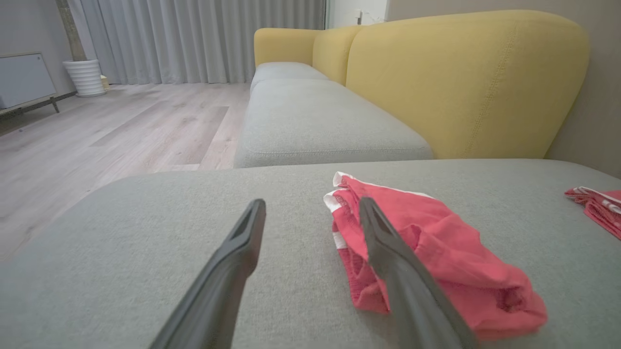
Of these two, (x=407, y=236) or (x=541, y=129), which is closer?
(x=407, y=236)

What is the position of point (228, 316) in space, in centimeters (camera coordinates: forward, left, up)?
(6.4, 2.2, -3.6)

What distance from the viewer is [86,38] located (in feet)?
9.033

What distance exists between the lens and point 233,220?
0.966ft

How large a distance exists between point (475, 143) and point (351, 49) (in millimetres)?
1101

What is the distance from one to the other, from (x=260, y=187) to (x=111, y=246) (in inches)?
7.73

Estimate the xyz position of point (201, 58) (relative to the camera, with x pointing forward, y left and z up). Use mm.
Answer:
(3224, 1512, 1755)

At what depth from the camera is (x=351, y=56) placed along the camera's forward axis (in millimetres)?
1416

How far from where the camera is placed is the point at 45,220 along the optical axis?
2.706 feet

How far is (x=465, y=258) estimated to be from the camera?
5.97 inches

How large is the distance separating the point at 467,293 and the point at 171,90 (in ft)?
11.519

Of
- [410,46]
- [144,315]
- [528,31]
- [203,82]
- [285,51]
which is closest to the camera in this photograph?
[144,315]

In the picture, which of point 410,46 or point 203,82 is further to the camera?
point 203,82

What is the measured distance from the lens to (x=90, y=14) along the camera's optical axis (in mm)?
2763

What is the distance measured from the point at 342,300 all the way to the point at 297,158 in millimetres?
425

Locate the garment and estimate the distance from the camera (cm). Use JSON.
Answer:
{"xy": [436, 251], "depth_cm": 14.9}

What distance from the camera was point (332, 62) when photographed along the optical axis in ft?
5.748

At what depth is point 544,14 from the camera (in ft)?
1.674
